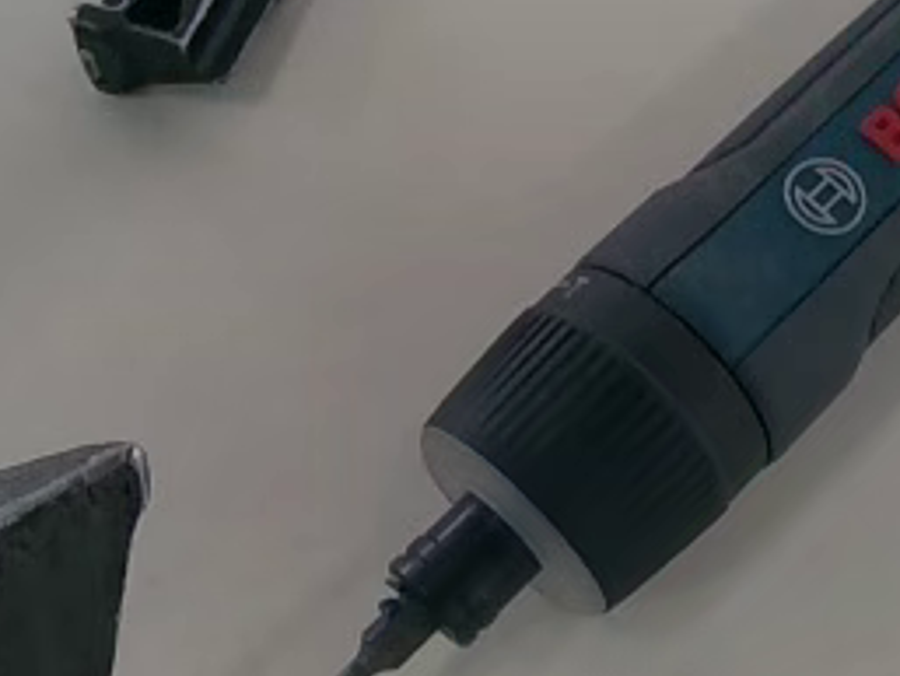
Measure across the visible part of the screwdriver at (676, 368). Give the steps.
Actual size ~ 3.6 cm
Edge pixels: (575, 267), (768, 460)
Size in pixels = sqrt((768 - 575)**2 + (460 - 267)**2) = 273 px
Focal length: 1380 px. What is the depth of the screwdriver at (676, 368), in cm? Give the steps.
Distance = focal length * actual size / size in pixels = 1380 * 3.6 / 273 = 18.2 cm
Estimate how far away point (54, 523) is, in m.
0.084
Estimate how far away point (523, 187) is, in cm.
22.3
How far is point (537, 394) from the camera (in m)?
0.174
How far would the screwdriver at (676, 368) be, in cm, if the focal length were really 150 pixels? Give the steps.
Distance = focal length * actual size / size in pixels = 150 * 3.6 / 273 = 2.0 cm
